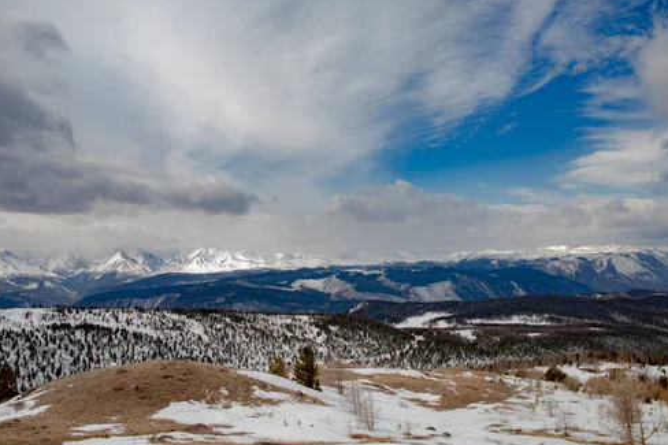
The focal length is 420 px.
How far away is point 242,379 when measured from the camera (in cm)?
5963

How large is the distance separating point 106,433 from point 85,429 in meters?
2.97

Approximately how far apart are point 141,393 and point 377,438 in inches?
1107

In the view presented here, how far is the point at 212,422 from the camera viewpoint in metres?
44.1

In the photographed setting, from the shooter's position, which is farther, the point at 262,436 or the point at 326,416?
the point at 326,416

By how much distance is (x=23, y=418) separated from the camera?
141 ft

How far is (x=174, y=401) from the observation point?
48.8m

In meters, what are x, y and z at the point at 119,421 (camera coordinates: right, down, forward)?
(-21.25, 19.77, 41.24)

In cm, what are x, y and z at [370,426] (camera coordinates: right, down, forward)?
(426, 2482, 5161)

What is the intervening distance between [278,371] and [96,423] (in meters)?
42.7

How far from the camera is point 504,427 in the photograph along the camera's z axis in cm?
6384

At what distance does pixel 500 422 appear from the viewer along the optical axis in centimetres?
7019

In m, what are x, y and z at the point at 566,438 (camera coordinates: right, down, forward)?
(27.70, 26.11, 52.22)

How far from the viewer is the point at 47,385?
56834mm

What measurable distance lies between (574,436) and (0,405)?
2878 inches

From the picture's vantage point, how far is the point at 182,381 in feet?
178

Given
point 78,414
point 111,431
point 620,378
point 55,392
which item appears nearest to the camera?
point 620,378

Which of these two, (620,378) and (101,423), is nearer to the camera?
(620,378)

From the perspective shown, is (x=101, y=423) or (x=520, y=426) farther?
(x=520, y=426)

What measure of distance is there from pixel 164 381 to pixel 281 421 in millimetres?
17126

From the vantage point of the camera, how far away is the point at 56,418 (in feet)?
137

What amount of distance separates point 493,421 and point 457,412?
10329mm

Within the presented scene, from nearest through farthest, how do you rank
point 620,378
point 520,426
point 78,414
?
point 620,378 → point 78,414 → point 520,426
